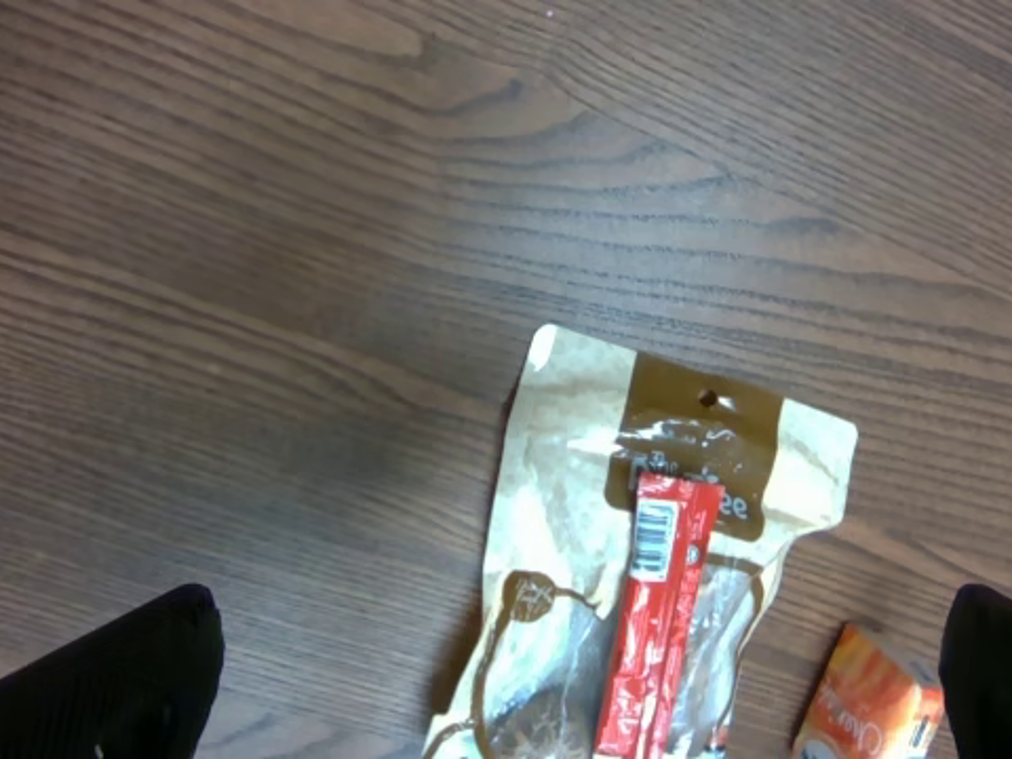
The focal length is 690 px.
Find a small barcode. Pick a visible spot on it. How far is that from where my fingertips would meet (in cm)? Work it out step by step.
Where the fingertips would meet: at (563, 623), depth ≈ 9.5 cm
Small barcode: at (654, 528), depth ≈ 26.4 cm
Ahead = object depth − fingertip depth = 26.4 − 9.5 = 16.9 cm
Right of the fingertips ≈ 3.3 cm
Down from the fingertips ≈ 2.3 cm
Total distance = √(ahead² + right² + down²) = √(16.9² + 3.3² + 2.3²) = 17.4 cm
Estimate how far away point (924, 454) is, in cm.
32.1
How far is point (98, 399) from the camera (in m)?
0.258
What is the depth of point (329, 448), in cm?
27.6
